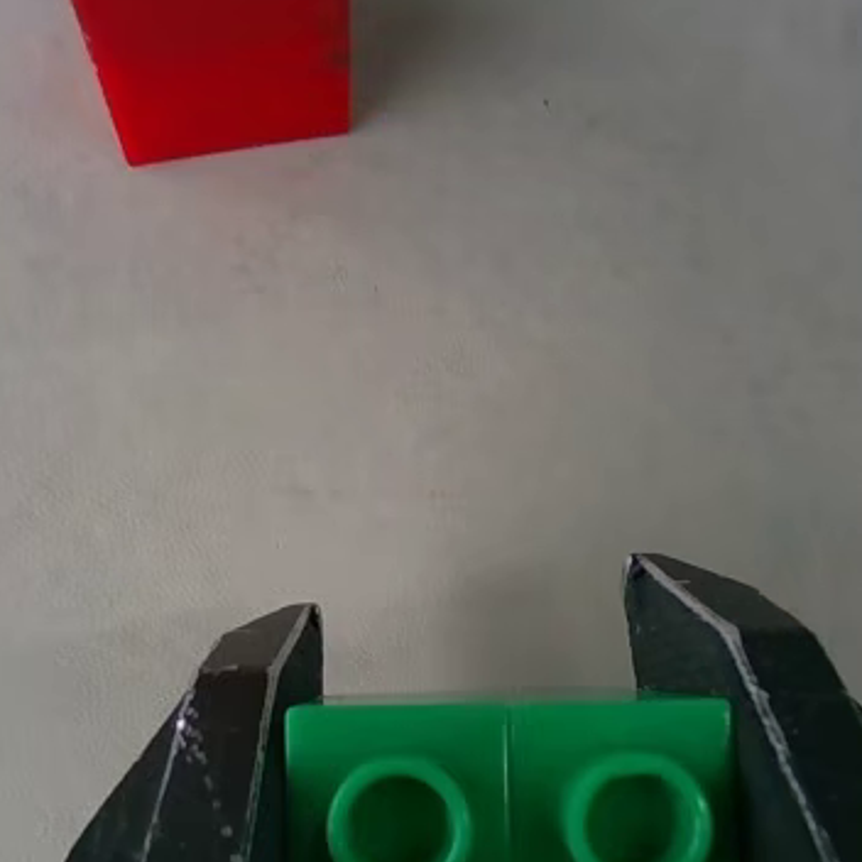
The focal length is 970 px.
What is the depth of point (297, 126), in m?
0.128
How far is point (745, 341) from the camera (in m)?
0.124
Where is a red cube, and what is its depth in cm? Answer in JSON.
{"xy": [209, 64], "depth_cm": 11.8}
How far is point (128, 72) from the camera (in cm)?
11.7
